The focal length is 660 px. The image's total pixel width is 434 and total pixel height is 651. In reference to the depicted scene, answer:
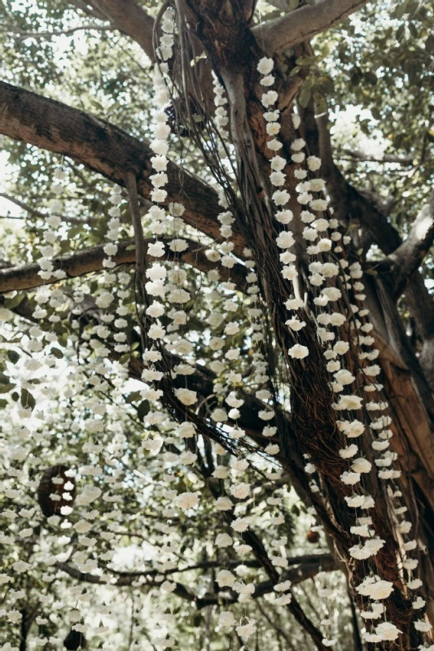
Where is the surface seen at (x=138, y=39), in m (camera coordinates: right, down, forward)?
(-0.37, -1.36, 3.14)

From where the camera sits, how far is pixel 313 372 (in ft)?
6.97

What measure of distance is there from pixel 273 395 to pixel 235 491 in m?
0.49

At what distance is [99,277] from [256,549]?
5.23ft

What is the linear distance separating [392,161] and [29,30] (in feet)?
8.67

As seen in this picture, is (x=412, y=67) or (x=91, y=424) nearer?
(x=91, y=424)

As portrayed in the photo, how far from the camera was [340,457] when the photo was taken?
82.9 inches

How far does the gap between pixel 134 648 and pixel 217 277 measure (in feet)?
8.36

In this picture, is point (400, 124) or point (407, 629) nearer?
point (407, 629)

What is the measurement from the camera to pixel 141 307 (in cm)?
238

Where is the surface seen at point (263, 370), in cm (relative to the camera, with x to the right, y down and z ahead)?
(17, 17, 242)

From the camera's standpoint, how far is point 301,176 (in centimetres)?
247

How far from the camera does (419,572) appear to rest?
9.15ft

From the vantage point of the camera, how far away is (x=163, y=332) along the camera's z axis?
1873 mm

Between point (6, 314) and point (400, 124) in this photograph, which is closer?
point (6, 314)

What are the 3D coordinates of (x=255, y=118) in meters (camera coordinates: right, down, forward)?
(0.16, -0.85, 2.71)

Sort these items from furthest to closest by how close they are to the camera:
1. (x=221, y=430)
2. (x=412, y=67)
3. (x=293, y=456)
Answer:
(x=412, y=67) > (x=293, y=456) > (x=221, y=430)

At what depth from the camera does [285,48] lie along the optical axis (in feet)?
9.05

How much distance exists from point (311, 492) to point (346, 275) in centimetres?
88

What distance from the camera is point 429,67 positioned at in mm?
3594

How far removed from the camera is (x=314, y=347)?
7.06ft

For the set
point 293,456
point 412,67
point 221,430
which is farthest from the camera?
point 412,67

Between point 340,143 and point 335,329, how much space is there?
11.4ft
